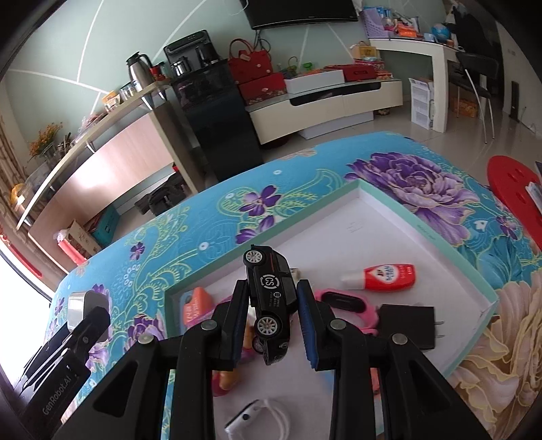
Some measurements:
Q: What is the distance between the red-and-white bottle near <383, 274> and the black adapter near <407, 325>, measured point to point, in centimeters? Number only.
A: 5.5
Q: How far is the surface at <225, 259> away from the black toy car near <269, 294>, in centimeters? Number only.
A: 14.0
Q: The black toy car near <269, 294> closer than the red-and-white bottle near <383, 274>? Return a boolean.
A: true
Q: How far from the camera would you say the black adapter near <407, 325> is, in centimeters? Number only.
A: 12.5
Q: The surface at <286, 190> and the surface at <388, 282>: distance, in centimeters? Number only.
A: 20.7
